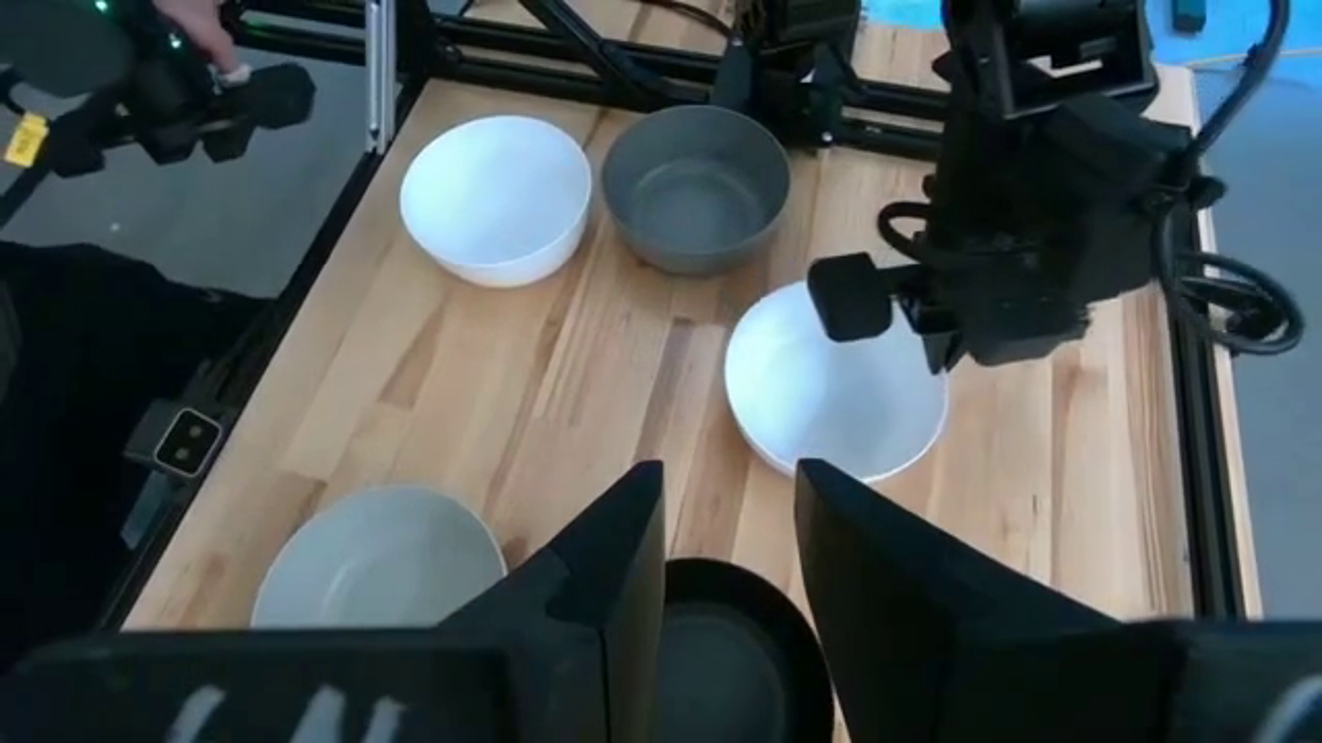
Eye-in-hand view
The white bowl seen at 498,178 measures 15.4 cm across.
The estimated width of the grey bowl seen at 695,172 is 15.3 cm.
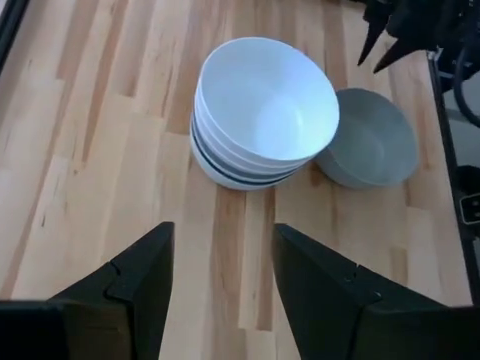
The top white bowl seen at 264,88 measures 15.3 cm across.
